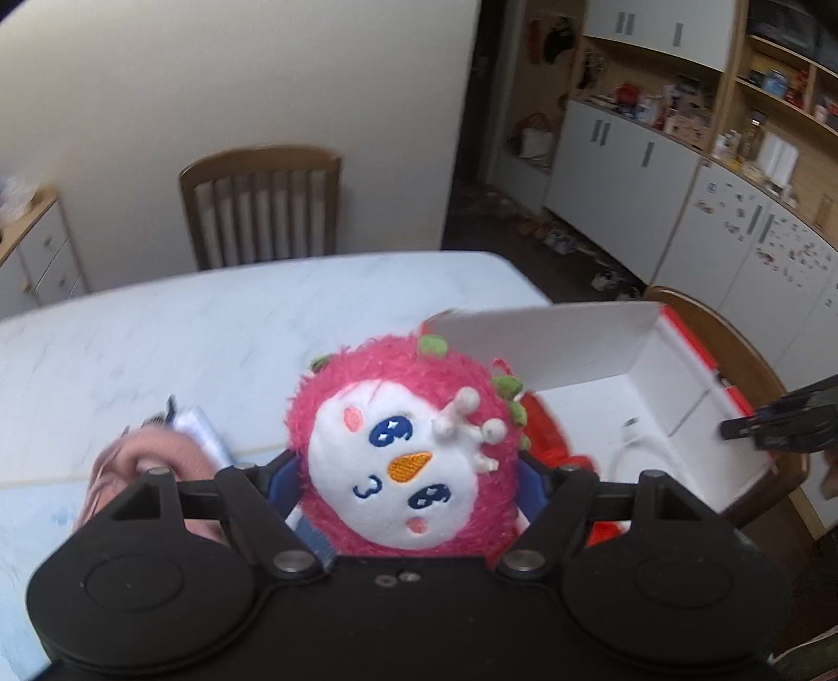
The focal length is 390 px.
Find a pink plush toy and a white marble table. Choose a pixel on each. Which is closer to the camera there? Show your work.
Pink plush toy: at (403, 456), depth ≈ 11.6 cm
White marble table: at (209, 335), depth ≈ 39.6 cm
Comparison: 11.6 < 39.6
Closer: pink plush toy
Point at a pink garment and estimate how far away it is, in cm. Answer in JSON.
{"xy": [168, 445], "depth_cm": 20.0}
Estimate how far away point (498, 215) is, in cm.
258.7
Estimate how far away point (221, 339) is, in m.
0.394
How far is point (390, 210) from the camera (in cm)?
123.5
